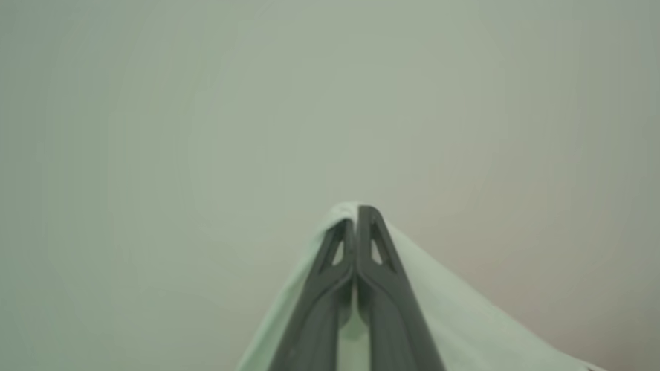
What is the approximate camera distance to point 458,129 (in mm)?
352

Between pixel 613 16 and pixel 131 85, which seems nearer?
pixel 131 85

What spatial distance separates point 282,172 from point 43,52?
19.7 centimetres

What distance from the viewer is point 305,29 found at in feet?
1.017

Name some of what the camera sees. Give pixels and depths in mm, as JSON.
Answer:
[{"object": "plain pale wall", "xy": [171, 73], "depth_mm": 293}]

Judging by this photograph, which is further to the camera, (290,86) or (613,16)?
(613,16)

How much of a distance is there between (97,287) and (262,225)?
12.8 centimetres

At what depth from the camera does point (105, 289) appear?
9.80 inches

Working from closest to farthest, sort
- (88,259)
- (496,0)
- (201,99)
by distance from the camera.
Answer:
1. (88,259)
2. (201,99)
3. (496,0)

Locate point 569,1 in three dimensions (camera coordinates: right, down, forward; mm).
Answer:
(247, -190, 359)

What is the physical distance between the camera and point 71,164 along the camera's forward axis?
0.906 ft

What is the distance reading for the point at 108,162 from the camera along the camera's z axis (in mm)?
283

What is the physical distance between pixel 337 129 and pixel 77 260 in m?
0.220

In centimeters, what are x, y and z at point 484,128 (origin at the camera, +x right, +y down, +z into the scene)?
(15.7, -5.8, 36.0)

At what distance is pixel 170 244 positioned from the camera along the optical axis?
0.960ft

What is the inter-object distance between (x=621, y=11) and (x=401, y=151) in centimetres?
30.4

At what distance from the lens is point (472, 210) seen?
371 millimetres

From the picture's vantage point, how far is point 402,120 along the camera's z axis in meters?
0.334
